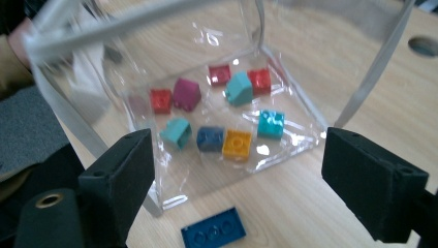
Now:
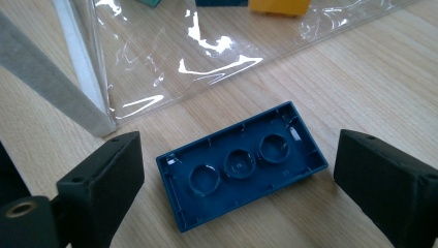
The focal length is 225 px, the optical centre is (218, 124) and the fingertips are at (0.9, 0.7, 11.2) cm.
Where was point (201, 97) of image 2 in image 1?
[200, 199]
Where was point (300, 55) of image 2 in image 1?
[245, 179]
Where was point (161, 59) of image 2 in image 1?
[182, 178]
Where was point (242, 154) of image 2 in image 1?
[214, 228]
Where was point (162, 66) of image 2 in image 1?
[182, 182]
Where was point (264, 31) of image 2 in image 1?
[230, 166]
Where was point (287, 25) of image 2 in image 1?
[241, 164]
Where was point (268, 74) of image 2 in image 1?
[229, 189]
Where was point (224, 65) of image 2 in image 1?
[210, 183]
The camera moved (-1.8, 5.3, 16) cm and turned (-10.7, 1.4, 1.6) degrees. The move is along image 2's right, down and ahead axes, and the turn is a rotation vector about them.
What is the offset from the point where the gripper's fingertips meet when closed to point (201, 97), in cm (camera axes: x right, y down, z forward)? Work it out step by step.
In image 1: (200, 199)
Lens distortion: small
With the camera's turn undone = (200, 199) rotated by (10.7, -1.4, -1.6) degrees = (197, 155)
Parallax in y = 155 - 97 = 58 px
Pixels from centre = 155 - 124 = 31 px
Depth = (focal length × move down - pixels from centre × move ahead) / parallax = (225 × 5.3 - 31 × 16) / 58 = (1192.5 - 496) / 58 = 696.5 / 58 = 12.0 cm
Right of the camera = (x - centre x) × depth / focal length = (201 - 218) × 12.0 / 225 = -0.9 cm
Down from the camera = (y - centre y) × depth / focal length = (97 - 124) × 12.0 / 225 = -1.4 cm
Offset = (right, down, depth) - fingertips = (-0.9, -1.4, 12.0) - (0.9, 0.7, 11.2) = (-1.8, -2.1, 0.8) cm
Would the fingertips close on that exact spot? maybe
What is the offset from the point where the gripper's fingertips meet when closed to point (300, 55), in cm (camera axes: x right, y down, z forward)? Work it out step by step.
In image 1: (245, 179)
Lens distortion: small
With the camera's turn undone = (245, 179) rotated by (10.7, -1.4, -1.6) degrees = (240, 135)
Parallax in y = 135 - 55 = 80 px
Pixels from centre = 135 - 124 = 11 px
Depth = (focal length × move down - pixels from centre × move ahead) / parallax = (225 × 5.3 - 11 × 16) / 80 = (1192.5 - 176) / 80 = 1016.5 / 80 = 12.7 cm
Right of the camera = (x - centre x) × depth / focal length = (300 - 218) × 12.7 / 225 = 4.6 cm
Down from the camera = (y - centre y) × depth / focal length = (55 - 124) × 12.7 / 225 = -3.9 cm
Offset = (right, down, depth) - fingertips = (4.6, -3.9, 12.7) - (0.9, 0.7, 11.2) = (3.7, -4.6, 1.5) cm
Would the fingertips close on that exact spot? no
